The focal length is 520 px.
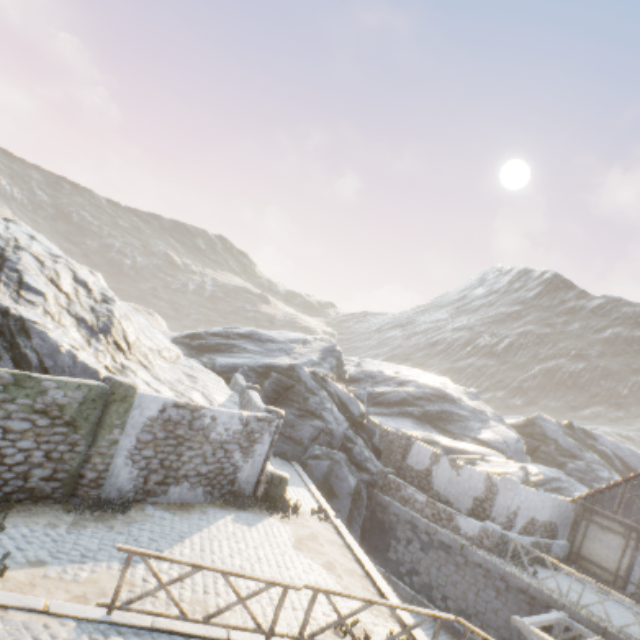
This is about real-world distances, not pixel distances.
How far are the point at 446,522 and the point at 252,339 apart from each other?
18.8 m

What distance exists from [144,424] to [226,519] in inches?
151

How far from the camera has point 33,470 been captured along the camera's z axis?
12.2m

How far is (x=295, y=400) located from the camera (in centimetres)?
2778

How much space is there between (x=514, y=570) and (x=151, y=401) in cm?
1542

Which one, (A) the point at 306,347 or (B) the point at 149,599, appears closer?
(B) the point at 149,599

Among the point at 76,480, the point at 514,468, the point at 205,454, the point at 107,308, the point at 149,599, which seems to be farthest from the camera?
the point at 514,468

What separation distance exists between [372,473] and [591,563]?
10966mm

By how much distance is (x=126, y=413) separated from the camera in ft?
44.3

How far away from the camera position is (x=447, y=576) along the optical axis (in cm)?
2142

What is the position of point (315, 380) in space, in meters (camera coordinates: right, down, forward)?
(-0.20, 3.54, 29.15)

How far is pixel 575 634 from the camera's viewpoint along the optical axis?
54.9 feet

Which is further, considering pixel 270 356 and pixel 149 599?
pixel 270 356

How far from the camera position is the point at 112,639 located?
27.6 ft

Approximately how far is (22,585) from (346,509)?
56.6ft

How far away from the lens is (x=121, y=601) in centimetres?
952

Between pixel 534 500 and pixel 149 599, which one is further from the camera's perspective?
pixel 534 500

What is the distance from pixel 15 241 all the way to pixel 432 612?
817 inches

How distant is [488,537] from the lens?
826 inches

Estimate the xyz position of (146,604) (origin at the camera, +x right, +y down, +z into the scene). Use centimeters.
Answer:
(-322, 537, 965)

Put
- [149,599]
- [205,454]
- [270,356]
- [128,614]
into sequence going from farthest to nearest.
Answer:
1. [270,356]
2. [205,454]
3. [149,599]
4. [128,614]

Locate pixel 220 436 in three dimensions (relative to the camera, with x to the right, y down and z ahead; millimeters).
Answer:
(-3035, 3667, 16129)

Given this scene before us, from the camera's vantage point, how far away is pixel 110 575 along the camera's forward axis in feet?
33.8
